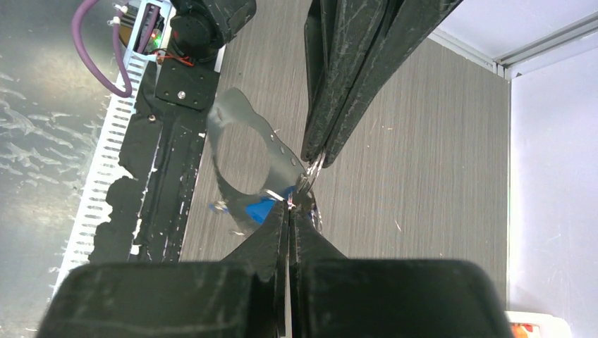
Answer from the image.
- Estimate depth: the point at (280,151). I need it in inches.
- about 19.5in
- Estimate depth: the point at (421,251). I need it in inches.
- about 23.3in
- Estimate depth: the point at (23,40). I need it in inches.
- about 14.5in
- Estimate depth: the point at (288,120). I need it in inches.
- about 20.0in
